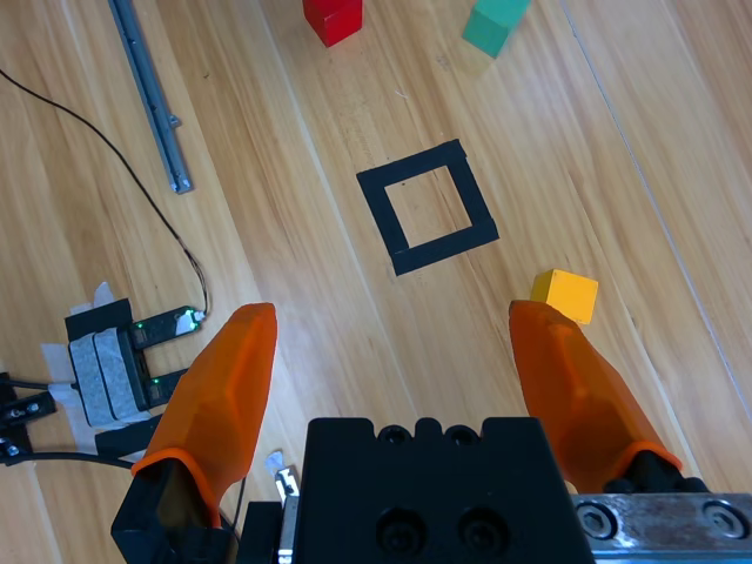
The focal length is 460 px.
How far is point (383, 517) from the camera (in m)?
0.067
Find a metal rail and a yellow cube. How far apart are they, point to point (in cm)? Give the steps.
Metal rail: at (147, 88), depth ≈ 40.8 cm
Yellow cube: at (564, 295), depth ≈ 39.1 cm
Difference across the image ≈ 40.9 cm
Depth difference = 40.8 - 39.1 = 1.7 cm
Total distance = √(difference across the image² + depth difference²) = √(40.9² + 1.7²) = 40.9 cm
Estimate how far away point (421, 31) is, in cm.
44.4
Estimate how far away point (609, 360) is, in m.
0.418
